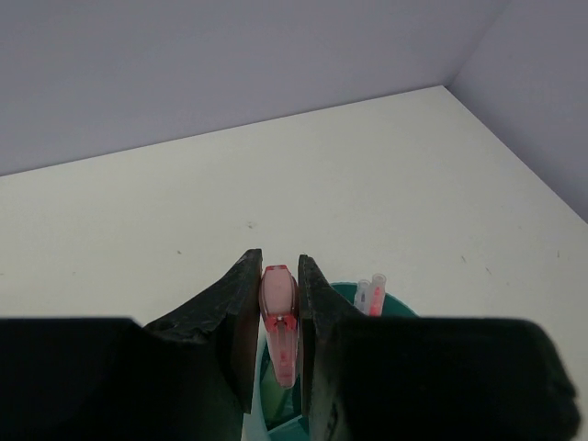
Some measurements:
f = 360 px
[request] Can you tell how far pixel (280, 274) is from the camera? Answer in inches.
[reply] 5.1 inches.
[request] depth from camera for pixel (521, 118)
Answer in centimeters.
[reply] 64.9 centimeters.
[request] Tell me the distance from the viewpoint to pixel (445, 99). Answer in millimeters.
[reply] 686 millimeters.
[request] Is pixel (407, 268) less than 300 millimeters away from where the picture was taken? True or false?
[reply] False.
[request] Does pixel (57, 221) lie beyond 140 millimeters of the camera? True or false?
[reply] True.
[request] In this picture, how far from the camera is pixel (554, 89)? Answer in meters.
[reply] 0.594 meters.
